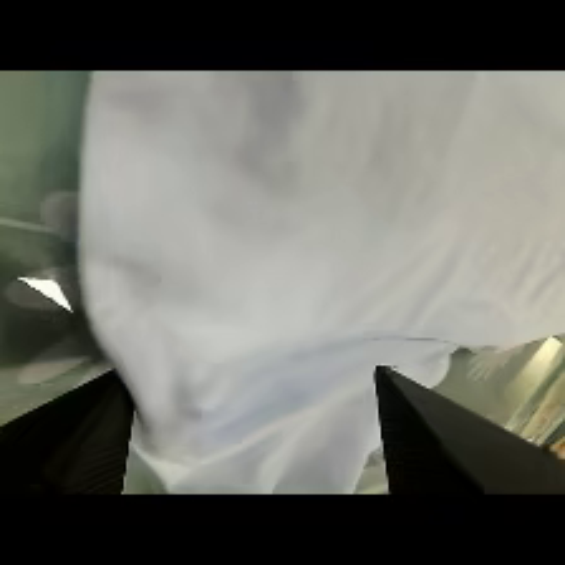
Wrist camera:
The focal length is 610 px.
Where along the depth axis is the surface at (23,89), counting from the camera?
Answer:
roughly 0.114 m
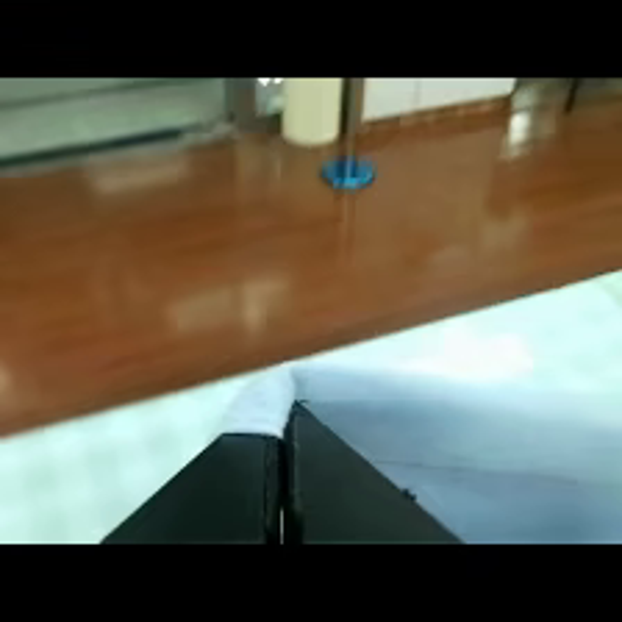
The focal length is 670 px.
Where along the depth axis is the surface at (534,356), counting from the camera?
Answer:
roughly 0.959 m
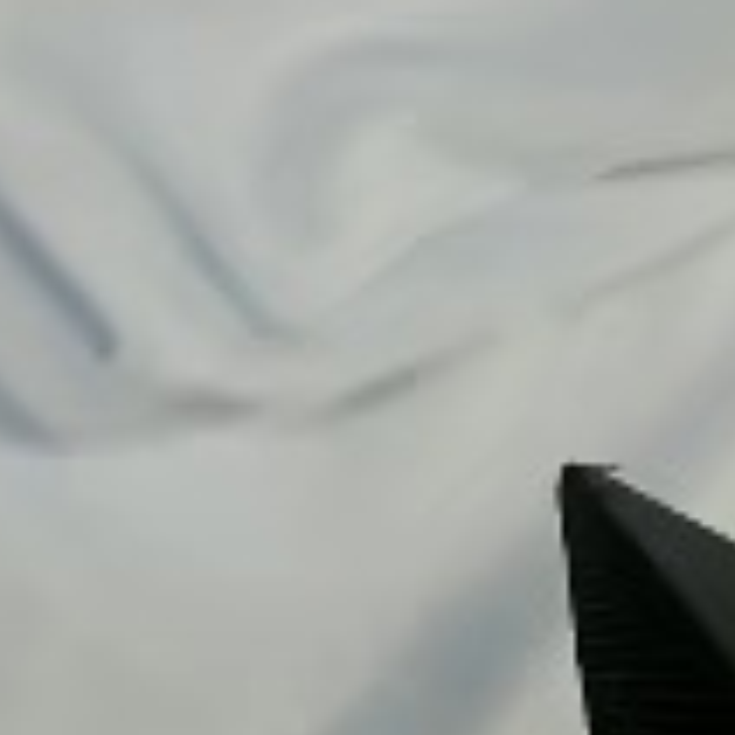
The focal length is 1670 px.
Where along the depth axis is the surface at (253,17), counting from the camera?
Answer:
roughly 0.237 m
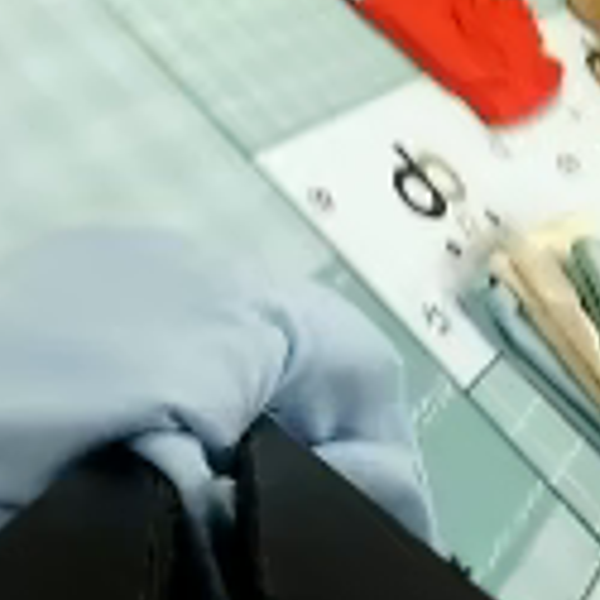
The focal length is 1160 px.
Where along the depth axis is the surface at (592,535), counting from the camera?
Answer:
roughly 0.914 m
